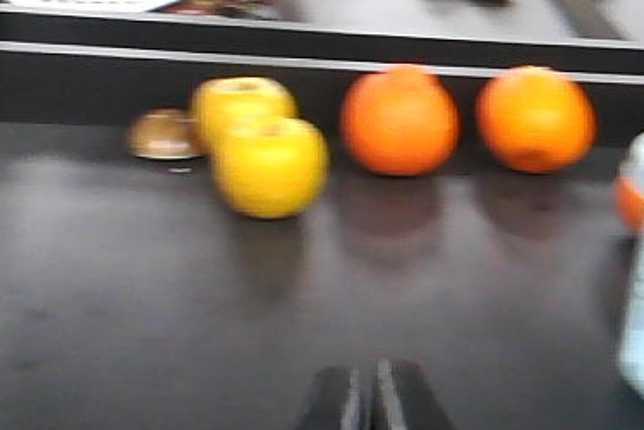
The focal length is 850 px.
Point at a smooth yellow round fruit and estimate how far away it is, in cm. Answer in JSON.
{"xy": [272, 162], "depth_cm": 63.8}
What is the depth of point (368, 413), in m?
0.110
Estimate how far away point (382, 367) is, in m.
0.108
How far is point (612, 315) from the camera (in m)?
0.599
